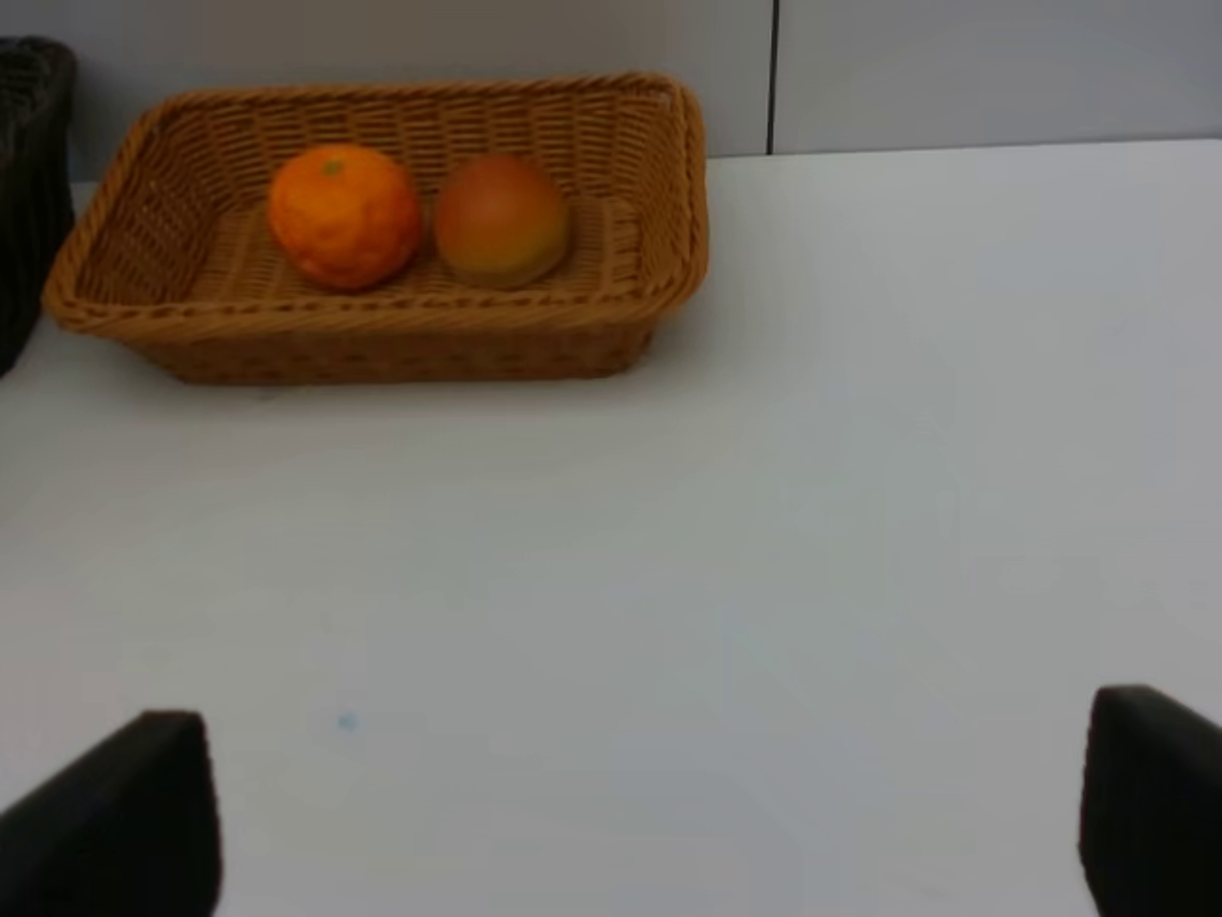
longest dimension the light basket
I need it in millimeters. No need to be exact. Reply in plain English. -> Probably 301 mm.
Camera distance of the light basket in millimeters? No need to be exact. Reply in plain English. -> Roughly 528 mm.
